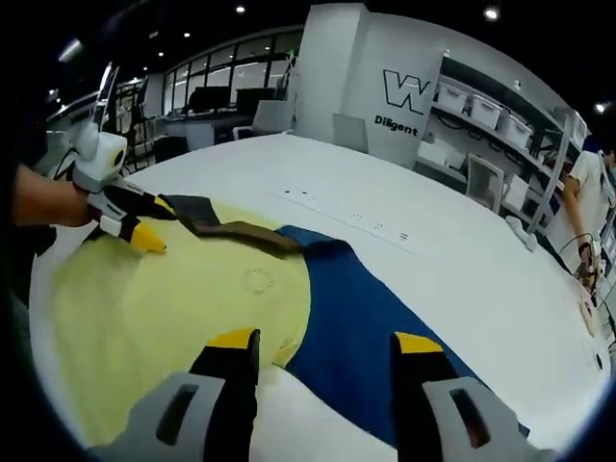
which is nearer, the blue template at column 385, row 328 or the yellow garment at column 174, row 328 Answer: the yellow garment
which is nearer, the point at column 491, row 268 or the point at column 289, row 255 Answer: the point at column 289, row 255
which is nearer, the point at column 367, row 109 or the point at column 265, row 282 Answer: the point at column 265, row 282
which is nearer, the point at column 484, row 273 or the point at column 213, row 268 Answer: the point at column 213, row 268
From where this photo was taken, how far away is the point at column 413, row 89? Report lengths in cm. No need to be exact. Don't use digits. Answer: one hundred sixty-six centimetres
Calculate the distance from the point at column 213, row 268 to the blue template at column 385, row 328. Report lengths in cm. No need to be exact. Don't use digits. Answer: nineteen centimetres
